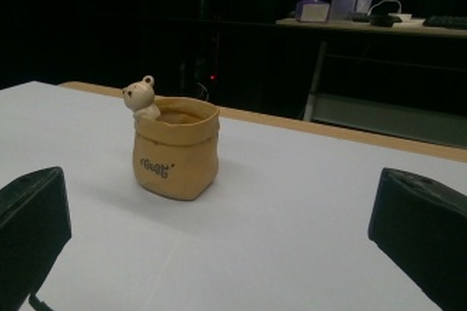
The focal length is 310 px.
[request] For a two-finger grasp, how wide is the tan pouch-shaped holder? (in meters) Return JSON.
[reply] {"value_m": 0.075}
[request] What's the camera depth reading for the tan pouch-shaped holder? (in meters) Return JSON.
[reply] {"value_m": 0.266}
